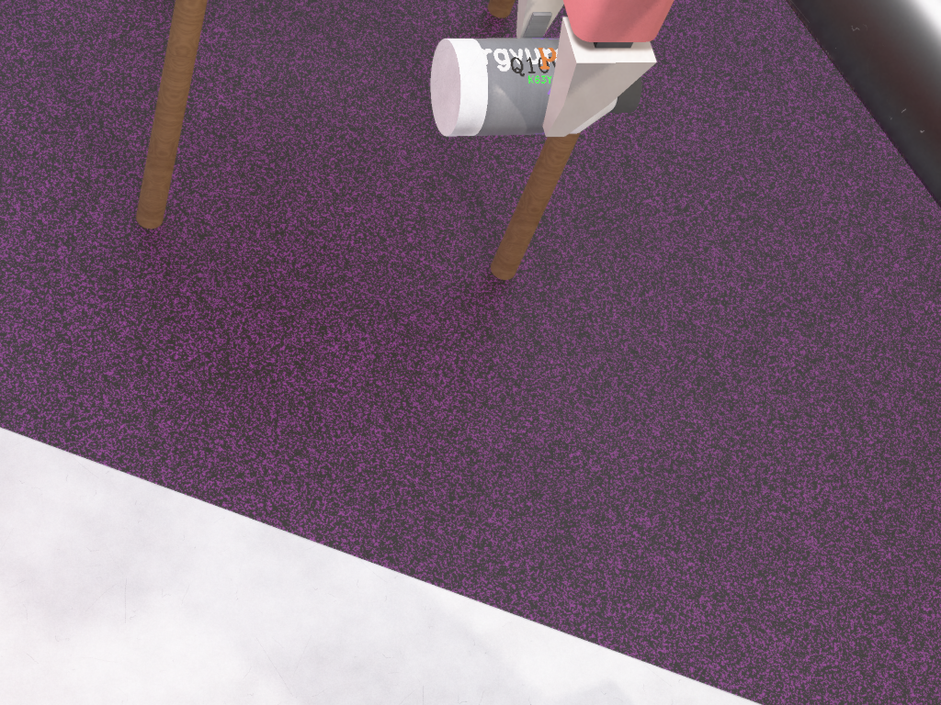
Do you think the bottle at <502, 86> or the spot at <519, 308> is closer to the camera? bottle at <502, 86>
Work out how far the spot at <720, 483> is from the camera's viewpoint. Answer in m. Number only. 2.06
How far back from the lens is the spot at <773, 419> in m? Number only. 2.12
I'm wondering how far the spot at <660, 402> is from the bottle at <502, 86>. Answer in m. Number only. 1.09
